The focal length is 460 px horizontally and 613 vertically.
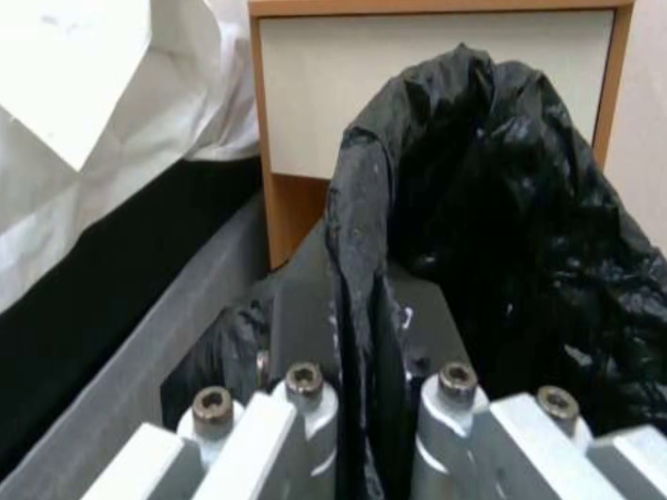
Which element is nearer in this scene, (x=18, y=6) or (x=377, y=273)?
(x=377, y=273)

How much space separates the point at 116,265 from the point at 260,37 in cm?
23.4

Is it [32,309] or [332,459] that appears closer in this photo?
[332,459]

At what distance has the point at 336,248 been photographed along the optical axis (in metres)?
0.130

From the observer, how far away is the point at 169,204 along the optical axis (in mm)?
560

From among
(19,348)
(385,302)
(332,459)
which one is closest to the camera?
(332,459)

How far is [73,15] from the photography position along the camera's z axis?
0.951 ft

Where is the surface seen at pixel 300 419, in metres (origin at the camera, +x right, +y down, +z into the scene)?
(-0.006, 0.024, 0.085)

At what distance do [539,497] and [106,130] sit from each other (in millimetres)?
405

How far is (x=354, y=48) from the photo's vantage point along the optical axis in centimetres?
44.1

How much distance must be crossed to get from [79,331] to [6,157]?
17.5cm

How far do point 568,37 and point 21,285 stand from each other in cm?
45.0

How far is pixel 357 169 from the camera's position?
145 mm

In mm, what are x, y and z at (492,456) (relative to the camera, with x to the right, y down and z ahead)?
(28, 28, 83)

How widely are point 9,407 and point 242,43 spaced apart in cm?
41.4

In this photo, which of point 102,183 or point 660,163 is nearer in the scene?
point 102,183

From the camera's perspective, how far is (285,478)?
8.0 centimetres

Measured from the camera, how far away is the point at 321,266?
0.127 meters

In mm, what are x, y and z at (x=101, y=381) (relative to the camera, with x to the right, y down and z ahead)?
(-238, 101, 454)

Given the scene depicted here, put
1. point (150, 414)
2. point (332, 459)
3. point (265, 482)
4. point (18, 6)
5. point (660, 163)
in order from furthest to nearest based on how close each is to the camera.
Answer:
1. point (660, 163)
2. point (150, 414)
3. point (18, 6)
4. point (332, 459)
5. point (265, 482)

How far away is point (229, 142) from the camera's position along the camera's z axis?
2.024 ft

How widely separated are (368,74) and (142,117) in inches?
8.36

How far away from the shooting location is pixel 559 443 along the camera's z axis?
0.076 m
